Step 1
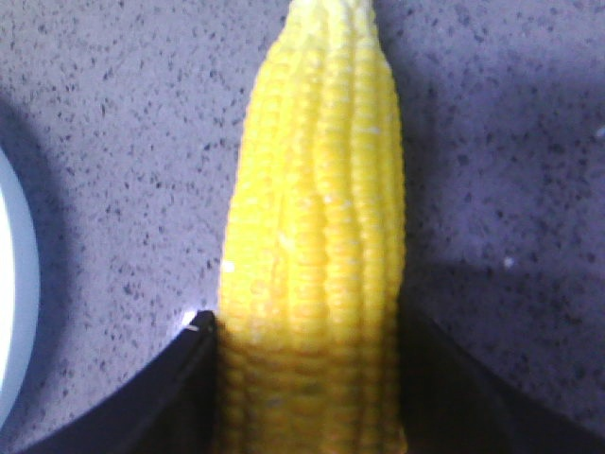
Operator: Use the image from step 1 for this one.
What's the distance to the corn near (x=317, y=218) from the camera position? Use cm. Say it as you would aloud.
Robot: ten centimetres
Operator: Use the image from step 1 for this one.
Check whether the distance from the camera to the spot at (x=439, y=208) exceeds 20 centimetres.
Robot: no
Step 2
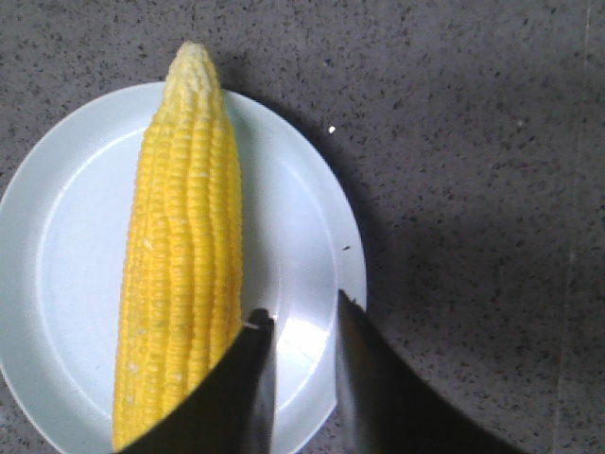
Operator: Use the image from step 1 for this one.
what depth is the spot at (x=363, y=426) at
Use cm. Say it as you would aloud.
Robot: ten centimetres
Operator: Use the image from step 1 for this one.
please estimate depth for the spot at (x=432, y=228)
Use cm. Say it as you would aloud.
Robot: fourteen centimetres
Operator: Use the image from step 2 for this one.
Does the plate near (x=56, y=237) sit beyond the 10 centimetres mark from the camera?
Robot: yes
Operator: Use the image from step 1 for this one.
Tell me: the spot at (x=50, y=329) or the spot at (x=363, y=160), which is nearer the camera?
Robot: the spot at (x=363, y=160)
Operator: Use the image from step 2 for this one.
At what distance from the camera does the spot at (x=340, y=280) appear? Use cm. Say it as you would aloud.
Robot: twenty centimetres
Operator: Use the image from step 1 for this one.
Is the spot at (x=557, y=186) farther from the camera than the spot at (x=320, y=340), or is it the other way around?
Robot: the spot at (x=557, y=186)
